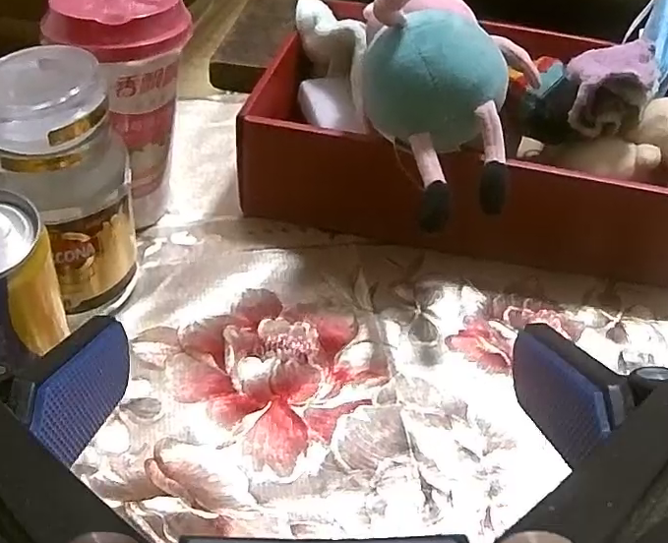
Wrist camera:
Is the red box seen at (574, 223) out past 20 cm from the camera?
Yes.
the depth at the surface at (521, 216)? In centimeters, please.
Somewhere near 40.3 cm.
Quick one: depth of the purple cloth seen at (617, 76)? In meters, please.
0.394 m.
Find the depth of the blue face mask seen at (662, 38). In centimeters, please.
Roughly 46.2 cm from the viewpoint.
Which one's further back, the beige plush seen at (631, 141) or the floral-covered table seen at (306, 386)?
The beige plush is further.
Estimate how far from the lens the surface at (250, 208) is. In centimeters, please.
44.1 cm from the camera.
